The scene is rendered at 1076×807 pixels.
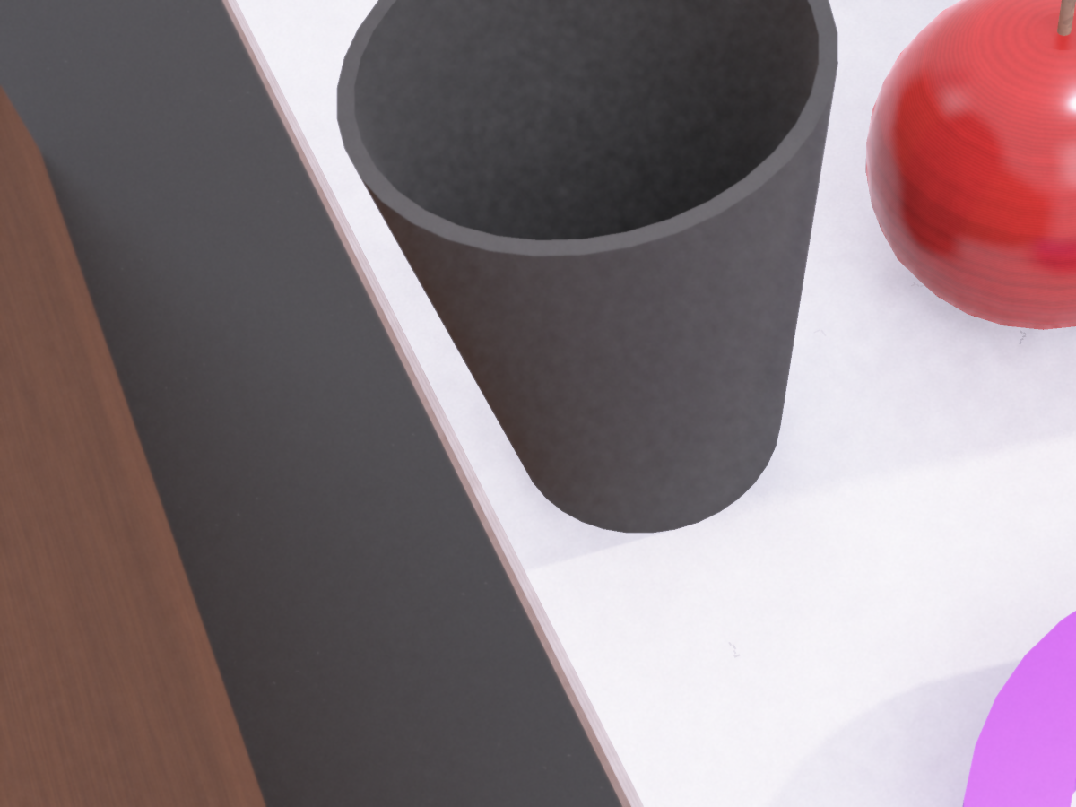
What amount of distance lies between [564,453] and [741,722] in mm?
61

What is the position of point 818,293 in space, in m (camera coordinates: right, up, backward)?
(0.062, 0.024, -0.347)

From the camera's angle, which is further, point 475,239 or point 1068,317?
point 1068,317

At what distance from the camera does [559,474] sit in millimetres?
304

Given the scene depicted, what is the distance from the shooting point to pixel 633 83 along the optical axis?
300mm

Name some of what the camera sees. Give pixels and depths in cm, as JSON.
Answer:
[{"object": "cup", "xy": [594, 146], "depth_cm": 31.1}]

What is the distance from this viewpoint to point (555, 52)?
29.4 cm

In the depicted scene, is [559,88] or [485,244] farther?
[559,88]

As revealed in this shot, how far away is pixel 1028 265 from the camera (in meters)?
0.294

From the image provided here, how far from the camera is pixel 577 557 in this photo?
0.319m

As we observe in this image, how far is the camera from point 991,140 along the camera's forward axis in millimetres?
287

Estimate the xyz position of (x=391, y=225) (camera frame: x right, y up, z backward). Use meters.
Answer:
(-0.024, 0.029, -0.250)

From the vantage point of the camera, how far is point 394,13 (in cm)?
26.8

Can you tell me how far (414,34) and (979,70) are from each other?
106mm

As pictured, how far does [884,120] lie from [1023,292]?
44 millimetres

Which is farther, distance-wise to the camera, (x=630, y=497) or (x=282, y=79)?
(x=282, y=79)

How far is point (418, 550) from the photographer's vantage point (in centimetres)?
135.2
